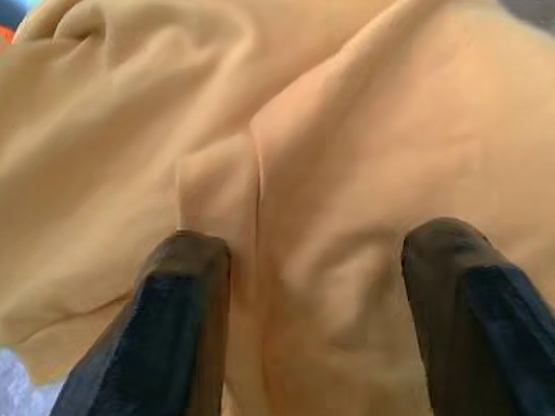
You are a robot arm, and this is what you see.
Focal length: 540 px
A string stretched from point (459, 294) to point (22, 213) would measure 9.7 cm.
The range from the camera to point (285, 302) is 10.6 cm.
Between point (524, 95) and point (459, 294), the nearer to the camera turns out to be point (459, 294).
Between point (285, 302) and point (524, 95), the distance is 6.8 cm.
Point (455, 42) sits 12.3 cm from the camera.
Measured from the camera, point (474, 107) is 11.6 cm away.
